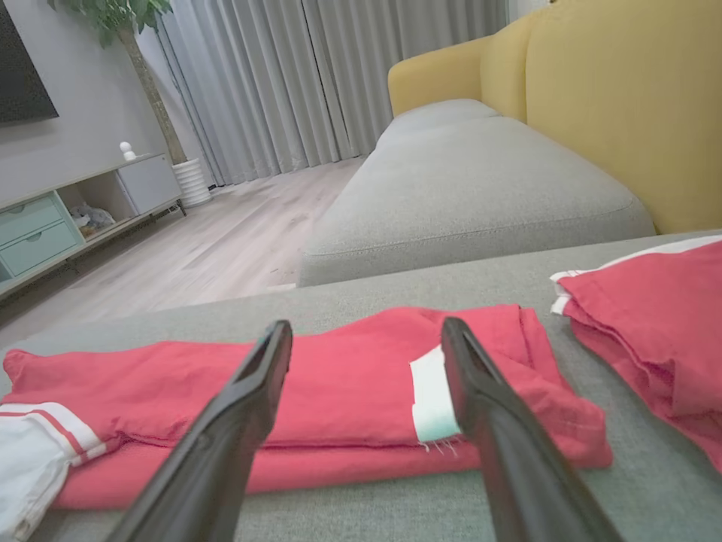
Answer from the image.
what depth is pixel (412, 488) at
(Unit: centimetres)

Somewhere near 16.7 cm.

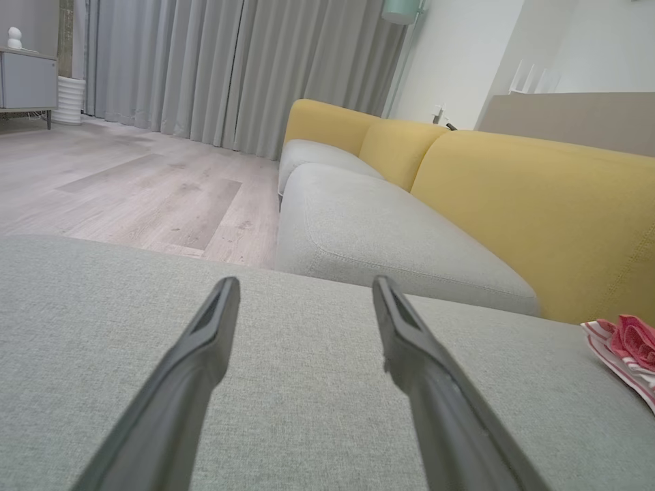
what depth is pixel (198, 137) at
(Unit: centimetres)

Somewhere near 344.3 cm.

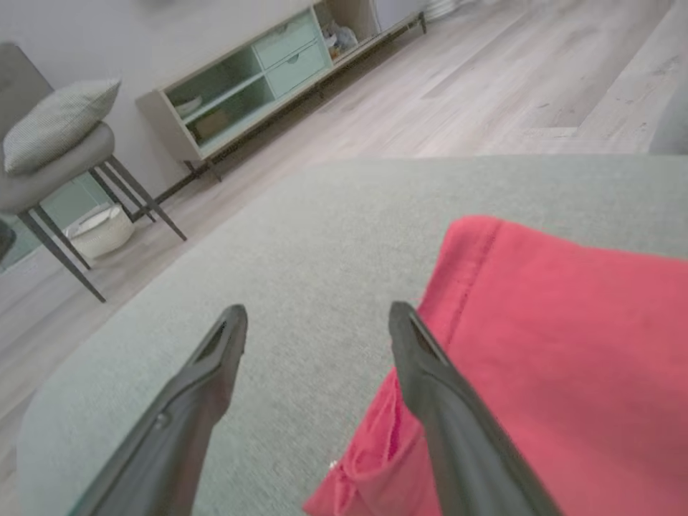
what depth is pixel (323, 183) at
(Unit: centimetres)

Somewhere near 43.2 cm.

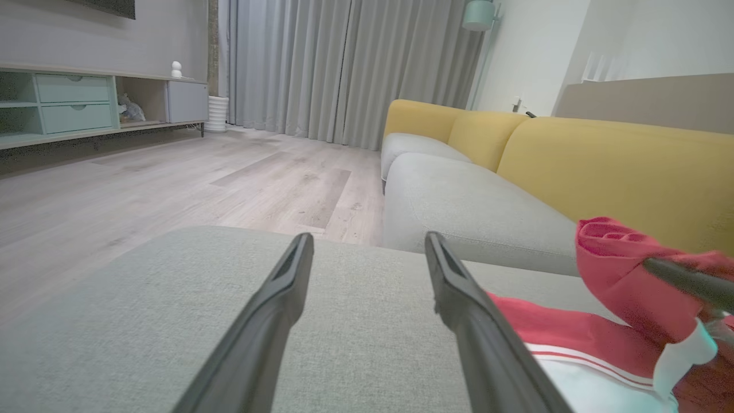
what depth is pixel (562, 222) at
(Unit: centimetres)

Somewhere near 79.6 cm.

